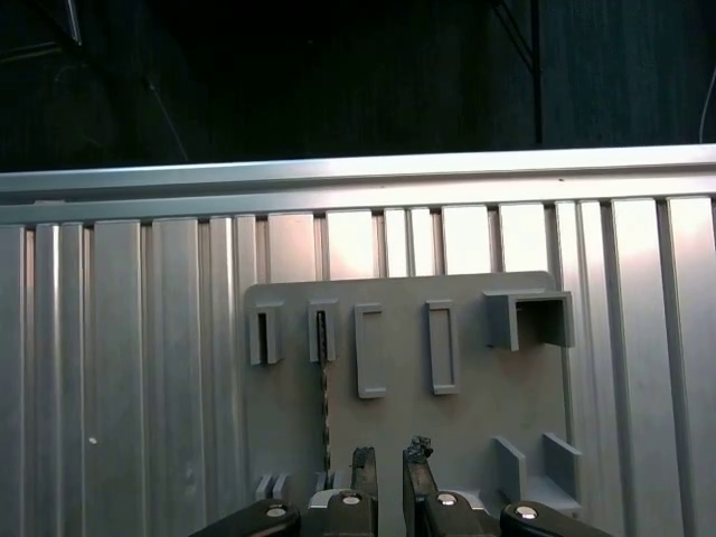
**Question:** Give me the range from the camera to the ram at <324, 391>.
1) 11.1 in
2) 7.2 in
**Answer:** 1

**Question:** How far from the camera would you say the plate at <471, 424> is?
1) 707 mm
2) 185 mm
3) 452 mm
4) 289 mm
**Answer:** 4

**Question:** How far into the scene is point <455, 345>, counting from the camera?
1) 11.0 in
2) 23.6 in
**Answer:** 1

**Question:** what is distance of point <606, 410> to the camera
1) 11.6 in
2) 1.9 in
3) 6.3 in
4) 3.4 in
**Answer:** 1

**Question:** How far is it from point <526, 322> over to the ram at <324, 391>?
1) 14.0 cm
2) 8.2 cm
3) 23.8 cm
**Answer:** 1

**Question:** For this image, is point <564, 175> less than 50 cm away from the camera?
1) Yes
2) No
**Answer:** 1

